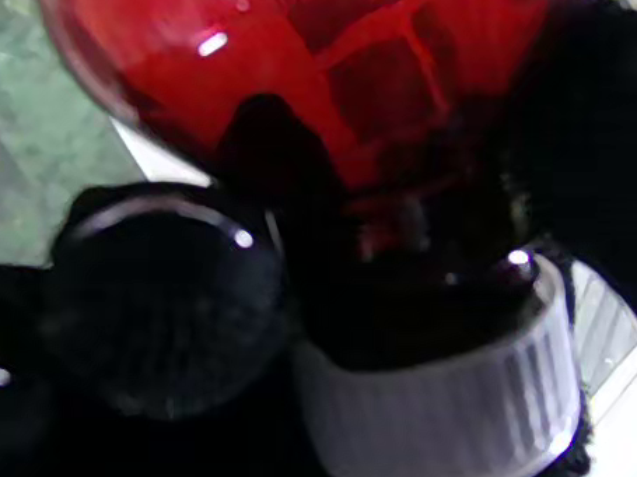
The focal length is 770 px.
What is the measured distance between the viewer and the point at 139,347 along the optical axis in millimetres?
72

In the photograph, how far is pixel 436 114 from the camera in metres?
0.08

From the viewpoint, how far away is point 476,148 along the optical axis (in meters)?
0.08

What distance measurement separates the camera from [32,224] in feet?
1.39
